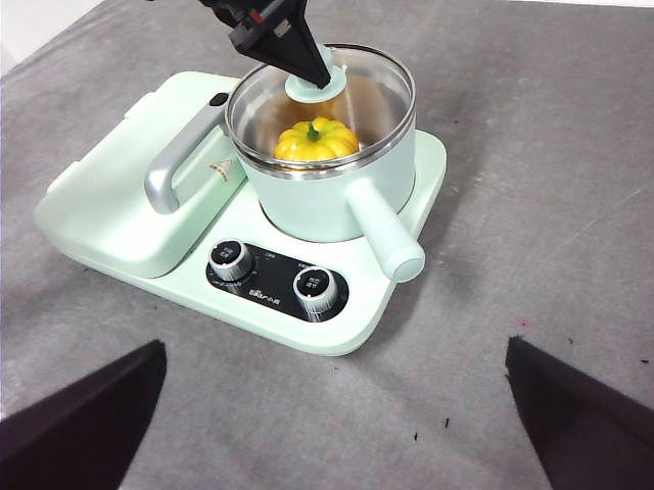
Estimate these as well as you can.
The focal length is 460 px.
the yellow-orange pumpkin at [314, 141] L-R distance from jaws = left 0.7 inches
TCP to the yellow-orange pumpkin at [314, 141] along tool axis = 12.3 inches
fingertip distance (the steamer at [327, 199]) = 9.6 inches
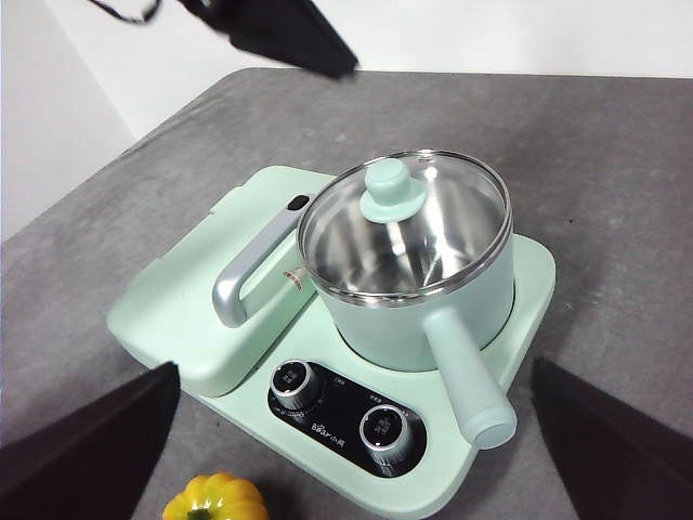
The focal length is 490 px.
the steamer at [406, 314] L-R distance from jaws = right 1.3 inches
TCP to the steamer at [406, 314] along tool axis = 6.9 inches
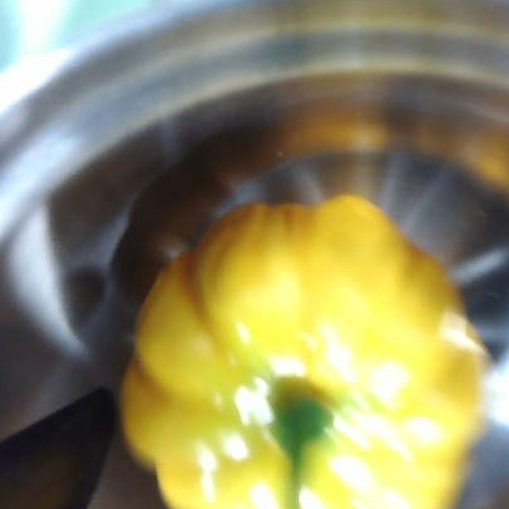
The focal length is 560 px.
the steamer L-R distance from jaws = left 0.4 inches
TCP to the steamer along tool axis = 2.2 inches
